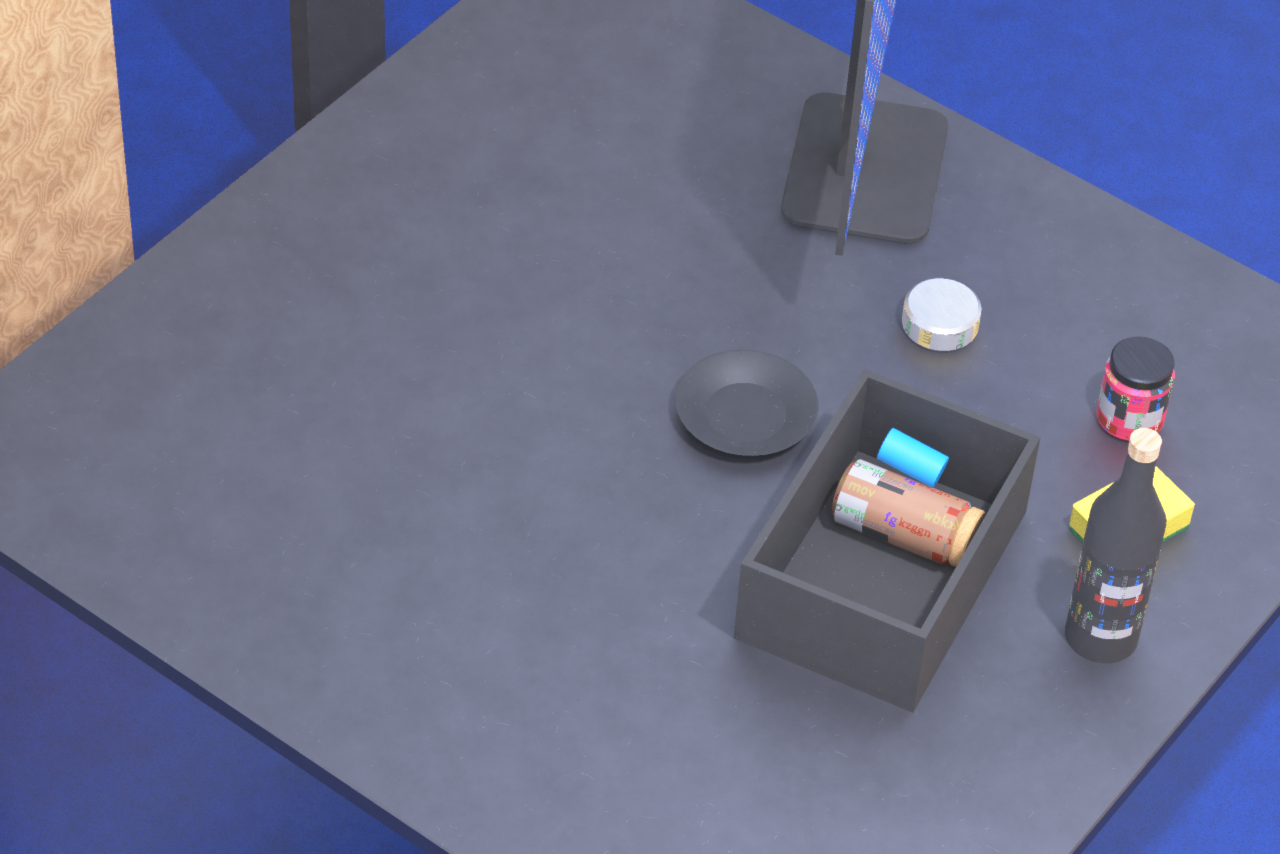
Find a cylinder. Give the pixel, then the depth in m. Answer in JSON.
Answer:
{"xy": [912, 457], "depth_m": 3.598}

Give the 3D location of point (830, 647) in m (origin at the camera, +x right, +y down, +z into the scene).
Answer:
(0.191, 0.221, 3.487)

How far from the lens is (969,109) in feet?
16.91

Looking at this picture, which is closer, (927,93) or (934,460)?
(934,460)

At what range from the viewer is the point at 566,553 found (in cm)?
361.6

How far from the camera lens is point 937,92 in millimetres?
5175

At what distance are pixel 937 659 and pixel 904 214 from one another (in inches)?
25.62

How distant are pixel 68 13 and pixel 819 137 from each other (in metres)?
0.96

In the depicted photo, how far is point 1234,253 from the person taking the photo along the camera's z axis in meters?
4.97

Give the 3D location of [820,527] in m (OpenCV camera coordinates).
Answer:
(0.189, 0.105, 3.651)

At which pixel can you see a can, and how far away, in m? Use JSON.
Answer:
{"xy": [941, 314], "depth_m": 3.820}

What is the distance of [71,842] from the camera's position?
13.837ft

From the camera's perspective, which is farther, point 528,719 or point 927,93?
point 927,93

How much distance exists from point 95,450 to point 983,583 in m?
0.94

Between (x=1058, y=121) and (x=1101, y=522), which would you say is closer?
(x=1101, y=522)

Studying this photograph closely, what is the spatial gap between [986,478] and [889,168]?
500 mm

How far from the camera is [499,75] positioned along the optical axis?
4097 mm

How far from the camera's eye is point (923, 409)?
3631 millimetres

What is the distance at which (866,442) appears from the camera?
12.165 feet
